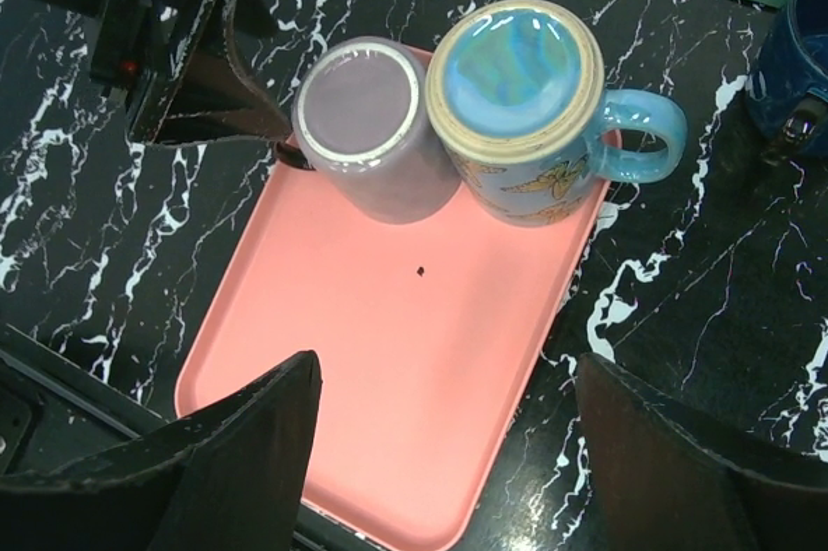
Prompt: In a straight line, is the mug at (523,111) more than 30 cm from where the gripper's fingertips are?
Response: no

Prompt: Relative to the handle at (648,112), how far left/right, up/down and forward/back is the pink tray at (430,353), using the camera's directions?
Response: left: 10 cm / down: 12 cm / forward: 10 cm

